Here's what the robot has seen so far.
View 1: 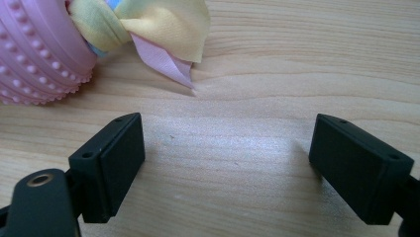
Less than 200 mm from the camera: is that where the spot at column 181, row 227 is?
yes
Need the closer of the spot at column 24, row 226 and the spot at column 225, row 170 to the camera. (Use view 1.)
The nearer one is the spot at column 24, row 226.
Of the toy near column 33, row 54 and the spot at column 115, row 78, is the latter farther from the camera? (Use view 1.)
yes
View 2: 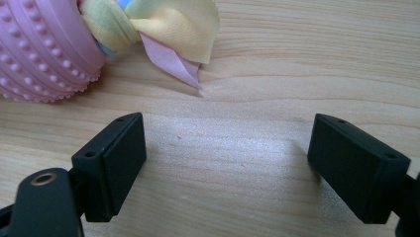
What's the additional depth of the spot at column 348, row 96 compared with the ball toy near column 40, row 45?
Looks like 37 mm.
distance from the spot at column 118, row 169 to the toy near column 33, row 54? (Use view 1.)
~55 mm
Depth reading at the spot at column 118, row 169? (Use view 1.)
70 mm or so.
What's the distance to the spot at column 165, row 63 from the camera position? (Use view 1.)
The spot at column 165, row 63 sits about 111 mm away.
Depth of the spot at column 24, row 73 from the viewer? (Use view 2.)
82 mm or so.
